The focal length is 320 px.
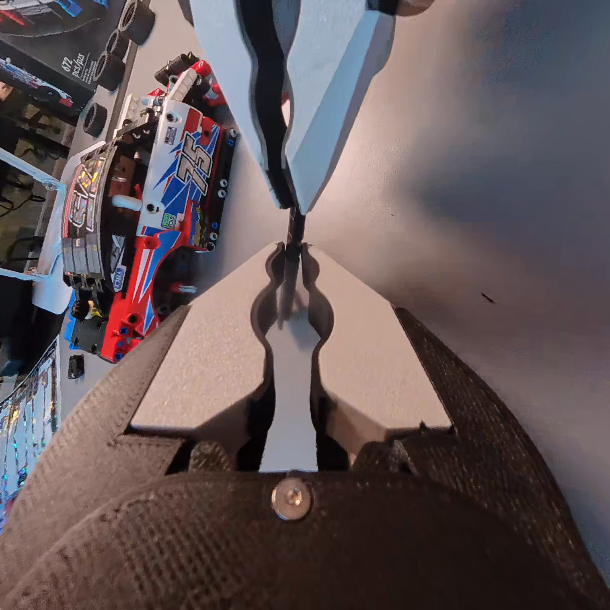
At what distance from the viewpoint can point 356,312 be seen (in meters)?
0.095

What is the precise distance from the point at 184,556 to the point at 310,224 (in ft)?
0.518

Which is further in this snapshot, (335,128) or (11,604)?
(335,128)

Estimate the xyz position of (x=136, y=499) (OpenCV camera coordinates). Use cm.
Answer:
(-2.6, 3.0, 5.2)

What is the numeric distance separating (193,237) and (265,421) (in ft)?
0.544

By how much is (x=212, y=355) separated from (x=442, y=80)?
0.526 ft

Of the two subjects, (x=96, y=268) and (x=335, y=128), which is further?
(x=96, y=268)

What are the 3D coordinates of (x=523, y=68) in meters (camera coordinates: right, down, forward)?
(0.088, -0.096, 0.126)

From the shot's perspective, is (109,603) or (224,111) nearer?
(109,603)

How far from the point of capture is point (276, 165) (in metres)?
0.112

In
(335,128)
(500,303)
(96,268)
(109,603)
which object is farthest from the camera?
(96,268)

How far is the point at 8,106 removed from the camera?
1.326 meters

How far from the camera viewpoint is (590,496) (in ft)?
0.346

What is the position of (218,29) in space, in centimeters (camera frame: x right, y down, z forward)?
(-2.7, -8.4, 9.0)

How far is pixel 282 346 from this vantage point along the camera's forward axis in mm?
182

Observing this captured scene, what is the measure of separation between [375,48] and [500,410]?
0.308 feet

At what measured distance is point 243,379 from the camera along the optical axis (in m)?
0.075

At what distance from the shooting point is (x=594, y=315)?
0.355 feet

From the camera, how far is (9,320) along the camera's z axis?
425mm

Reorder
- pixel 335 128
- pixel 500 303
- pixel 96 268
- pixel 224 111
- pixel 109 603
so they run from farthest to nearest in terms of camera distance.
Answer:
pixel 224 111 → pixel 96 268 → pixel 500 303 → pixel 335 128 → pixel 109 603

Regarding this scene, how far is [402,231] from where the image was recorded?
0.149m

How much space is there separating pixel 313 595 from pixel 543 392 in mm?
105

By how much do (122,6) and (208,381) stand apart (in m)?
0.640
